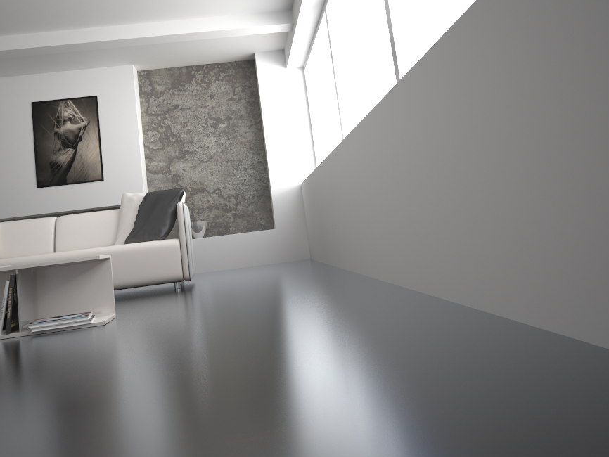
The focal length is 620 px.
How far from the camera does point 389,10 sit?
3232 mm

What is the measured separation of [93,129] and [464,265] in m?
5.91

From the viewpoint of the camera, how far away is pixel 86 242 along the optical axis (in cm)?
520

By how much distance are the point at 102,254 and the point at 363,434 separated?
403 centimetres

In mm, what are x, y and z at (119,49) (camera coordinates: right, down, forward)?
(-2008, -1925, 6475)

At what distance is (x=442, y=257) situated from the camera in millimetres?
2280

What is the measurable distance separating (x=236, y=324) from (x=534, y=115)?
136 centimetres

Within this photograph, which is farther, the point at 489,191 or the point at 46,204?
the point at 46,204

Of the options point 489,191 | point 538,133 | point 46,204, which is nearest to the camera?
point 538,133

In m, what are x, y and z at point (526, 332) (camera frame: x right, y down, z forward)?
(0.54, 0.25, 1.56)

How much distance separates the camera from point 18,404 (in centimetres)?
145

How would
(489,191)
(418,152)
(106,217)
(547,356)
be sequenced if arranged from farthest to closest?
(106,217) > (418,152) > (489,191) > (547,356)

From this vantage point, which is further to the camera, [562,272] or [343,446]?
[562,272]

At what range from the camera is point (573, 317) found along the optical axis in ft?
4.63

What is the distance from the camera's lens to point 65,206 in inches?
275

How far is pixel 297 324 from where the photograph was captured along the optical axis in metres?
2.16

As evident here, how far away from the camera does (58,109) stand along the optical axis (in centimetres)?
698

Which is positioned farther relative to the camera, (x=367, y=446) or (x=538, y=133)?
(x=538, y=133)

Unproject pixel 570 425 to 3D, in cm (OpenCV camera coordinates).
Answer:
(36, 26, 89)

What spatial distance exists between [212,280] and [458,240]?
3.59m

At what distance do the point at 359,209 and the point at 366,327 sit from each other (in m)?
1.90

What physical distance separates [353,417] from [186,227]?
388 cm

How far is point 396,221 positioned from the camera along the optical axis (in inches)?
113
